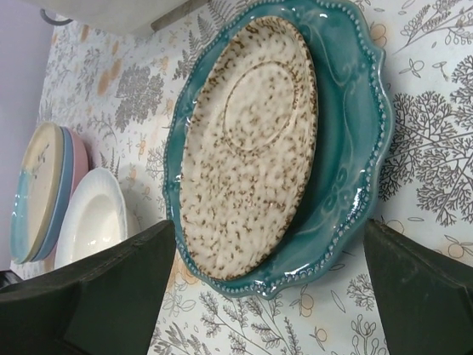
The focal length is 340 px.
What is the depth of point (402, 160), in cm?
17.5
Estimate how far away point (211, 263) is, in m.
0.222
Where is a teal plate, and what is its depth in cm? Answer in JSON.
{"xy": [356, 121], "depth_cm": 17.5}
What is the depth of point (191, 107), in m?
0.282
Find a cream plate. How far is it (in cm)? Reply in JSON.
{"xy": [248, 154], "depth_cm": 22.5}
